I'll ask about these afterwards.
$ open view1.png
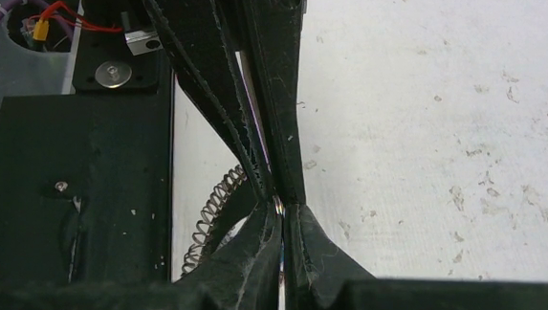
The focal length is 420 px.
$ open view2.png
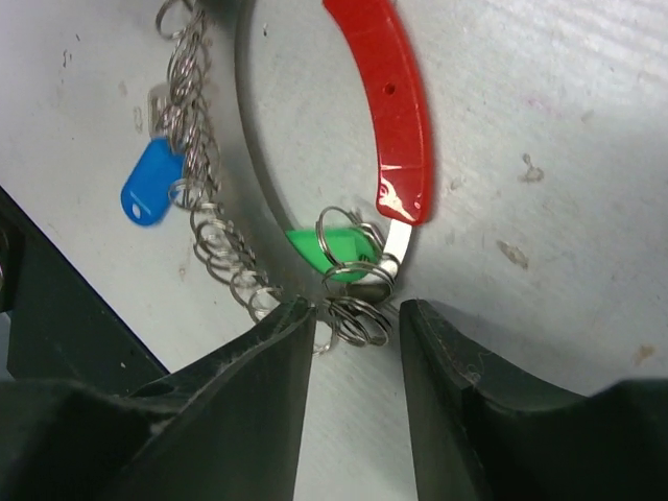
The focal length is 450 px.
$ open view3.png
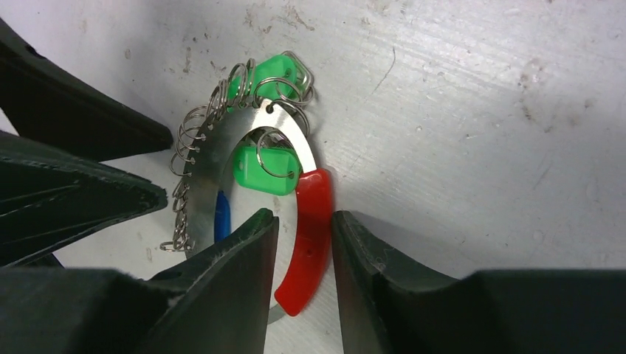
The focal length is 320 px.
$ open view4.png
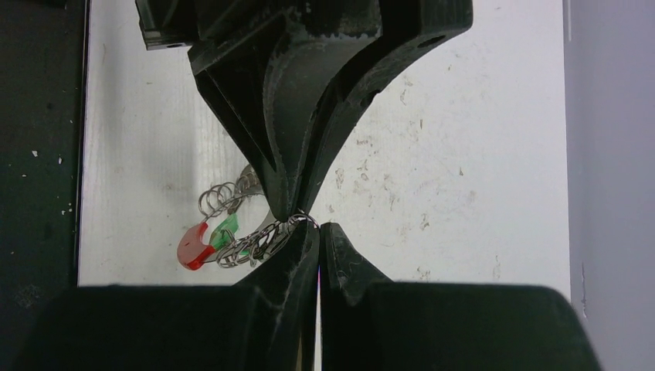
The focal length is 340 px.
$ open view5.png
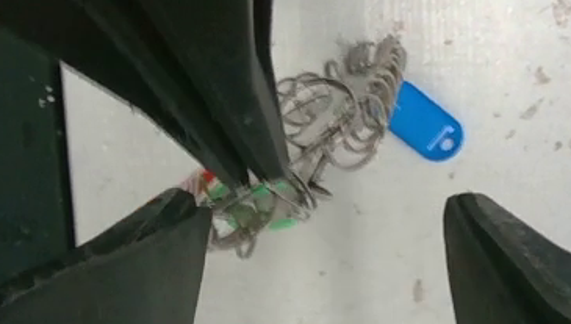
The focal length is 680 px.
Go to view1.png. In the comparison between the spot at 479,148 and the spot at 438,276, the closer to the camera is the spot at 438,276.
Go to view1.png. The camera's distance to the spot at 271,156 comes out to 15 cm.
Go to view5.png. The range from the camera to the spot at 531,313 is 8 cm.
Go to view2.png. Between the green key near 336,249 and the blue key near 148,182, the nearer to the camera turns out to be the green key.
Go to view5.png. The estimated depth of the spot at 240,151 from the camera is 14 cm.
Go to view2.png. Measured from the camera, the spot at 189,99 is 19 cm away.
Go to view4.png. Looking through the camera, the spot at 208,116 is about 29 cm away.
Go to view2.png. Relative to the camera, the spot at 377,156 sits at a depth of 15 cm.
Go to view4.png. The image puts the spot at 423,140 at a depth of 42 cm.
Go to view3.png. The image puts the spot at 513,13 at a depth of 11 cm.
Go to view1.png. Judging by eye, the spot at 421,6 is 45 cm from the camera.
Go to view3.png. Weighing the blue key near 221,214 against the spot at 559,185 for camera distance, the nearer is the spot at 559,185.
